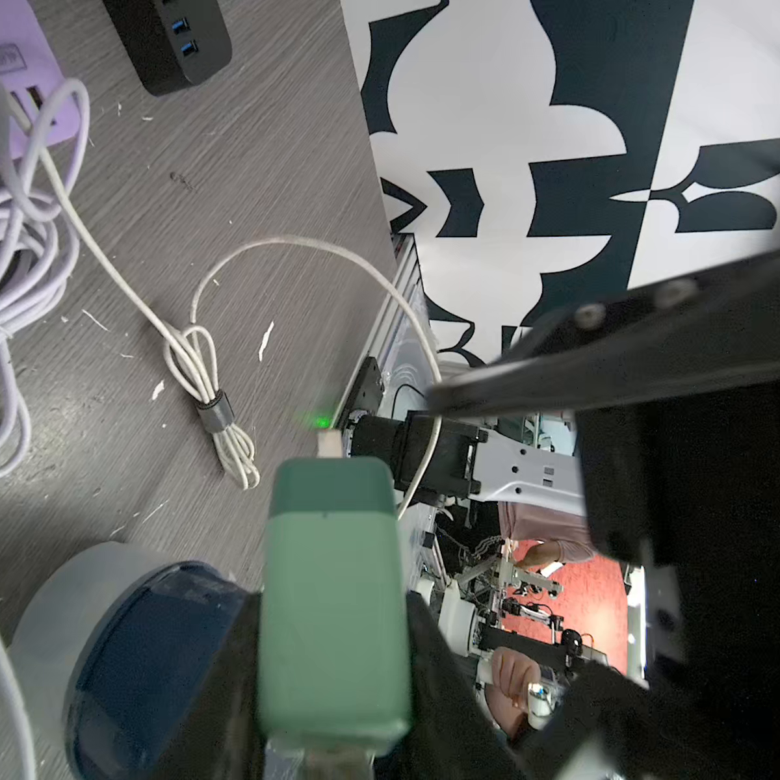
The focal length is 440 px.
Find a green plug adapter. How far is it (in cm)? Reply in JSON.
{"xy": [334, 640], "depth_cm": 6.7}
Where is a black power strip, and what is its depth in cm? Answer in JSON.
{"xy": [173, 34], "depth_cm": 21.7}
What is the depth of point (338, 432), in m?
0.477
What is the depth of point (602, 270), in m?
0.579
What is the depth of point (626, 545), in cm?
11.9
